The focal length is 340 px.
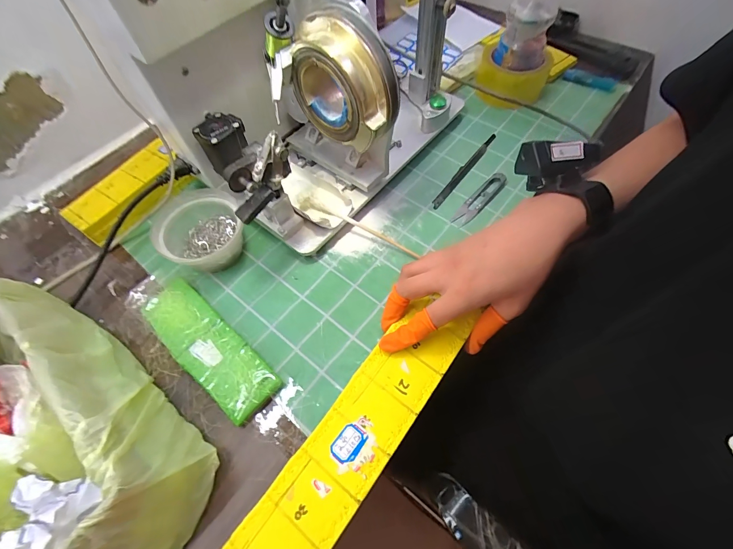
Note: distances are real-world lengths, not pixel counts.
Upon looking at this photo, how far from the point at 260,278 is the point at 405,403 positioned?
213mm

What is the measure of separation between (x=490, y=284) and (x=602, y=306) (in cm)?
9.5

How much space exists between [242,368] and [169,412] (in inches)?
2.78

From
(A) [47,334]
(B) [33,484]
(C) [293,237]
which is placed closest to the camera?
(B) [33,484]

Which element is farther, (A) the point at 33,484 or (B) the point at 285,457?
(B) the point at 285,457

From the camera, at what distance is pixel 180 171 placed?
42.1cm

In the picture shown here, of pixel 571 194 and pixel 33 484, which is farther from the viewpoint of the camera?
pixel 571 194

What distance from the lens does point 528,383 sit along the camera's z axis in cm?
34.2

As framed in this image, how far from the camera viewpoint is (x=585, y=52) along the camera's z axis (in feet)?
1.817

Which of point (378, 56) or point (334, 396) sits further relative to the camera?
point (334, 396)

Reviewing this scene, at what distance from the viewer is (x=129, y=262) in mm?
423

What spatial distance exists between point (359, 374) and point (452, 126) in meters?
0.382

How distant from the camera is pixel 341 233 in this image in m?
0.421

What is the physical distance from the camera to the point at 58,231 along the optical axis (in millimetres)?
456

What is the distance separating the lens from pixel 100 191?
43.4 centimetres

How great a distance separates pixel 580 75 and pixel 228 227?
578 millimetres

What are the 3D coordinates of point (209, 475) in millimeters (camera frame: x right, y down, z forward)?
(-133, 170, 287)

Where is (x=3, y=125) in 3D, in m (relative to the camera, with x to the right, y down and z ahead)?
(-0.458, -0.188, 0.428)

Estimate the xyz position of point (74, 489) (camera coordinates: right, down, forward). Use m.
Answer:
(-0.227, 0.167, 0.263)

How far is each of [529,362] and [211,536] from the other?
0.325 metres

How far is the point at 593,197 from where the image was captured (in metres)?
0.297

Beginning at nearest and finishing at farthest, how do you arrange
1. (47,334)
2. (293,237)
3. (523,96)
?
(47,334), (293,237), (523,96)

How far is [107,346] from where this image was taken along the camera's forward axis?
12.56 inches
